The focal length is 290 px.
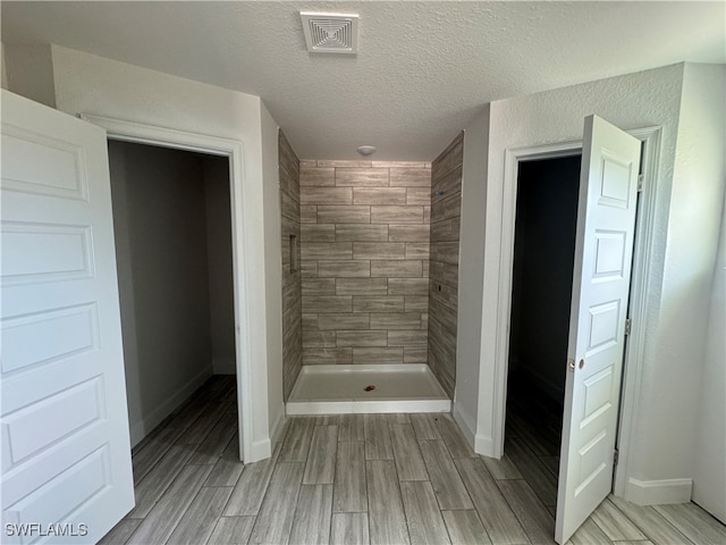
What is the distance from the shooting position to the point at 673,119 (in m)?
1.47

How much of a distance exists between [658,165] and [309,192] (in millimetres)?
2824

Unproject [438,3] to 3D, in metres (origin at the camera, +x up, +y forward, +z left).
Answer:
(1.03, 1.11, -0.29)

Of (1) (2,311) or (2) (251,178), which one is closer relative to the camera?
(1) (2,311)

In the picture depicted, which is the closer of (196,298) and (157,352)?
(157,352)

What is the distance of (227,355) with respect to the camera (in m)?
3.45

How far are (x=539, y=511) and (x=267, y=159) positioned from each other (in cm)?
275

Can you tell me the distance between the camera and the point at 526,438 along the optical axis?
2.29 metres

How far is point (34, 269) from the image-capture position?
1170mm

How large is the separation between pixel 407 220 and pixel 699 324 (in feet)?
7.81

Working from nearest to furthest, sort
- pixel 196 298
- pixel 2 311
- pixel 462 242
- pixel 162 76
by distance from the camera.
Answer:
pixel 2 311, pixel 162 76, pixel 462 242, pixel 196 298

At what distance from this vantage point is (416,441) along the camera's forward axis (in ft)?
7.42

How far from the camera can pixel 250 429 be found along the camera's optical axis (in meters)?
1.98

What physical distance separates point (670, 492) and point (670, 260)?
52.6 inches

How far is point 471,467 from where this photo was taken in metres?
1.98

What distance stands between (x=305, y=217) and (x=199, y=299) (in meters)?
1.47

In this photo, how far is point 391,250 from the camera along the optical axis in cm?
338

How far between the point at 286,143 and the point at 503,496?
10.0ft

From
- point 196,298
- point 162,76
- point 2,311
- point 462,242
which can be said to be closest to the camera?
point 2,311

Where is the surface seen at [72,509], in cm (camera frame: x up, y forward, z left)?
(-109, 132, 134)

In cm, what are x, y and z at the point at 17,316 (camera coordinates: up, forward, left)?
(-17, 113, 135)

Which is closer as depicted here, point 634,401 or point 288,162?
point 634,401

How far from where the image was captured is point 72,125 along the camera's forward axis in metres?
1.29
